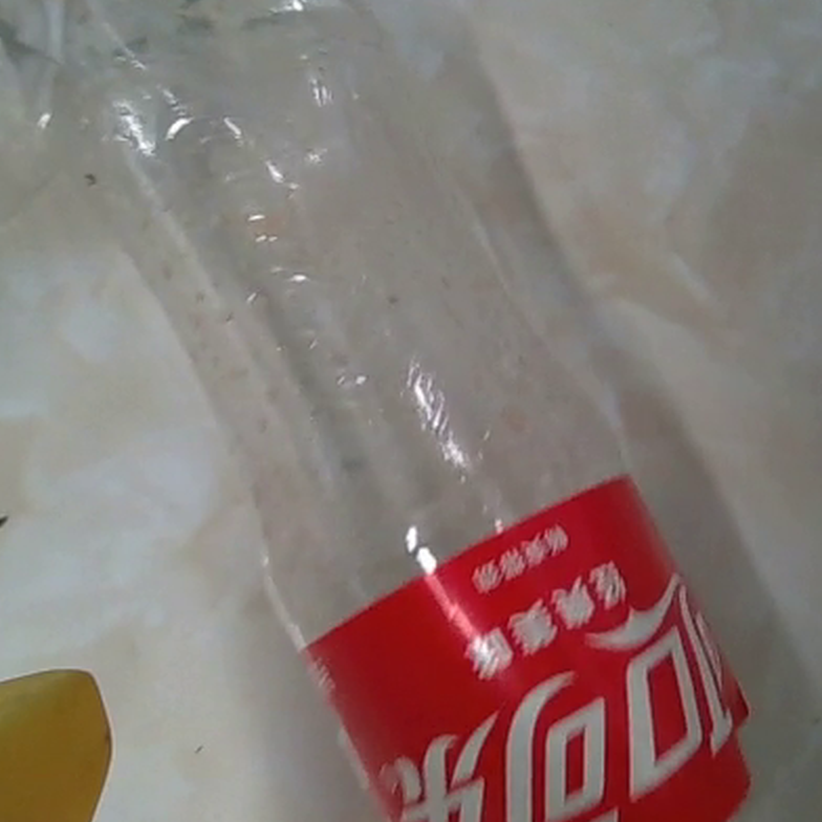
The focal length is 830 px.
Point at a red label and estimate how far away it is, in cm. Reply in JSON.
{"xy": [537, 701], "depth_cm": 10.2}
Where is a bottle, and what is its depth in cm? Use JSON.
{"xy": [487, 607], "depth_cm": 10.5}
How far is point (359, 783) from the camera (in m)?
0.15
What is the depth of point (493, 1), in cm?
21.2
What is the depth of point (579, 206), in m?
0.20
